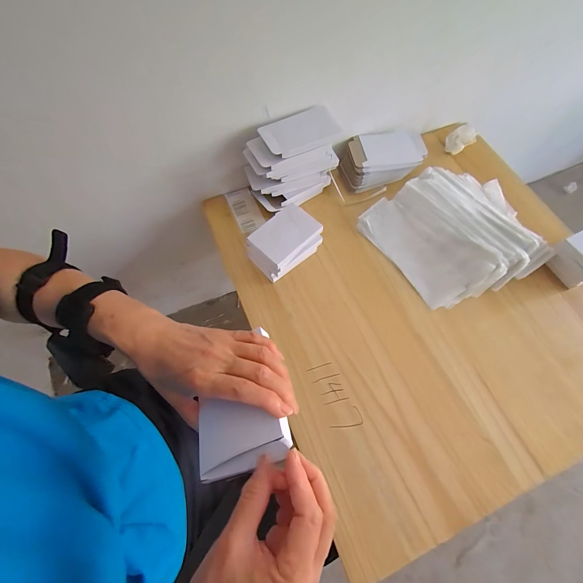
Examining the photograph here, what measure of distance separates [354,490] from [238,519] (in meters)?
0.322

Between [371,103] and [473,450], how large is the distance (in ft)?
2.290

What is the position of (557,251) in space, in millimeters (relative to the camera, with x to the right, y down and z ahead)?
(518, -78, 584)

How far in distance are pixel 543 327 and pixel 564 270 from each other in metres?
0.117

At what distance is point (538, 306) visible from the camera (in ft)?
1.953

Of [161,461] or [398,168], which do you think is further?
[398,168]

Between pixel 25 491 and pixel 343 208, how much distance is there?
65.8 centimetres

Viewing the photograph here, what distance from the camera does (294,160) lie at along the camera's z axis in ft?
1.906

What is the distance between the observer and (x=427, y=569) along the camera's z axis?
0.788 m

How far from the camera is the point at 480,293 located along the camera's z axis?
58.6 centimetres

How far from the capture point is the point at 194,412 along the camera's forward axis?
0.294 m

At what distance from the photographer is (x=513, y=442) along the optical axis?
0.506 m

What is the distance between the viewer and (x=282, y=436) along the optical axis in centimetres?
24.5

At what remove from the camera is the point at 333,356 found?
0.561 meters

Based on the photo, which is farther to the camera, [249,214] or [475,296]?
[249,214]

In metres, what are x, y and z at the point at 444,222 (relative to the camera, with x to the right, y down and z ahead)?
(0.313, -0.141, 0.612)

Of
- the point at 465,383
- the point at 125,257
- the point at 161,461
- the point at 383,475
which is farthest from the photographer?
the point at 125,257

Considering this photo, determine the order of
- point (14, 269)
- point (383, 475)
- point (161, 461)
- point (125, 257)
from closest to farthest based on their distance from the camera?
point (14, 269) < point (161, 461) < point (383, 475) < point (125, 257)

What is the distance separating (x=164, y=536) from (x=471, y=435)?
48.1 cm

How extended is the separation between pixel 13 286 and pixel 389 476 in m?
0.550

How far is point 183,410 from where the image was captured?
0.954 ft

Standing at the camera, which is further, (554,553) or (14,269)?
(554,553)

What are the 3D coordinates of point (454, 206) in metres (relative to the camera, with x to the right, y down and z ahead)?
(0.338, -0.176, 0.620)
